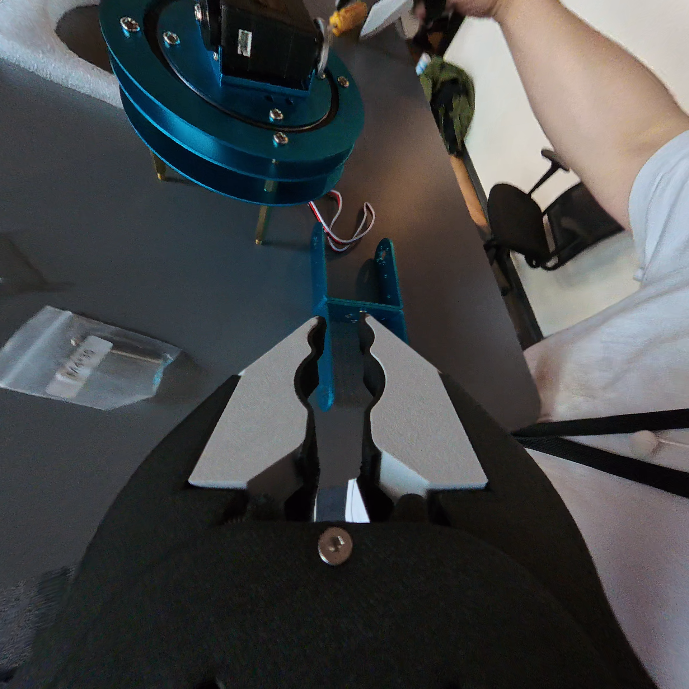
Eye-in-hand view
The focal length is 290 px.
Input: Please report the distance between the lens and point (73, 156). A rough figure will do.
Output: about 17 cm
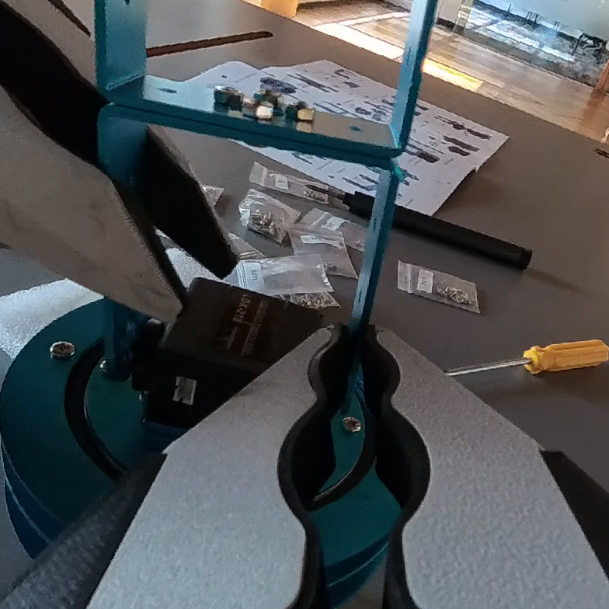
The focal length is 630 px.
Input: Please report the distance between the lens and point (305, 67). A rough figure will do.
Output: about 88 cm
